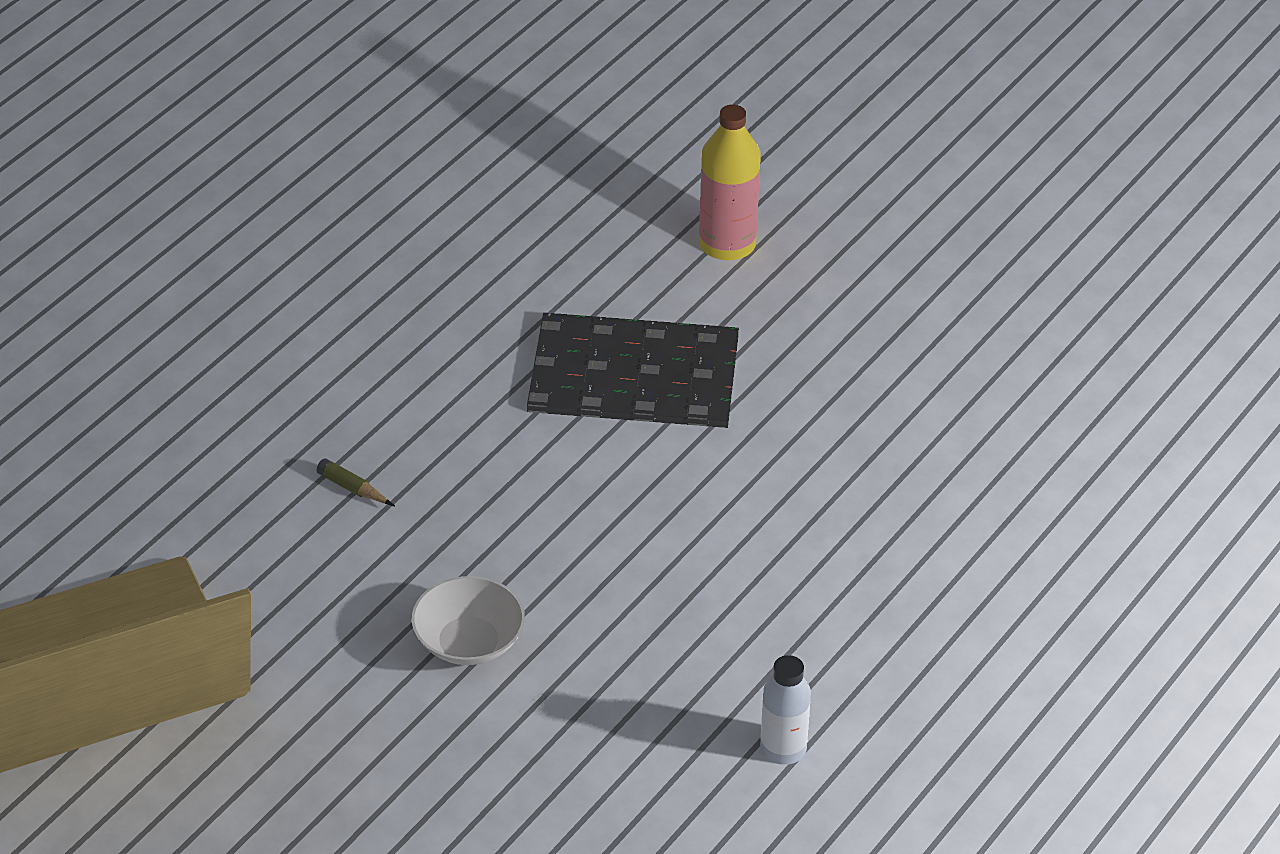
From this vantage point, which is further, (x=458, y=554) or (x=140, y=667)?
(x=458, y=554)

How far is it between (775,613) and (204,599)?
597 mm

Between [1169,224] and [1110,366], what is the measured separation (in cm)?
26.4

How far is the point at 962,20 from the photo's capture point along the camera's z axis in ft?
14.128

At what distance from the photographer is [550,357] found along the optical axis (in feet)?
12.573

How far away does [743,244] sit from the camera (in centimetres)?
396.1

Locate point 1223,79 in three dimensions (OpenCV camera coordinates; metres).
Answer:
(0.724, -0.431, 4.228)

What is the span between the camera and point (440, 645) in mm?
3527

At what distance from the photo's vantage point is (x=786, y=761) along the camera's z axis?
3.421 metres

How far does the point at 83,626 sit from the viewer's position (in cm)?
352.8

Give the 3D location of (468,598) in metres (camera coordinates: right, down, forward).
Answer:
(-0.179, 0.179, 3.558)

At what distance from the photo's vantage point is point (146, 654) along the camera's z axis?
10.932 ft

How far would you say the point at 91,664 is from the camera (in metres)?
3.305

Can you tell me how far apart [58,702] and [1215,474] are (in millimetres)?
1280

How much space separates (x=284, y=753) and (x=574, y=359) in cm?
63.9

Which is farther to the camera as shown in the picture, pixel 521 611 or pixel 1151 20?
pixel 1151 20

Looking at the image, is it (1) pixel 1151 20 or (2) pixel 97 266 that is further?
(1) pixel 1151 20
